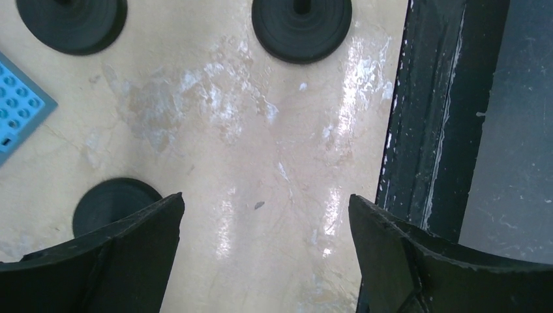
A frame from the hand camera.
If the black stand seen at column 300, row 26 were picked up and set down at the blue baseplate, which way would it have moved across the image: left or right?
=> left
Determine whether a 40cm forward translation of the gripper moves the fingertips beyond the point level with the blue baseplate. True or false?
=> true
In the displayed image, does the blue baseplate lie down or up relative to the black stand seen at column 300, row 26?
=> down
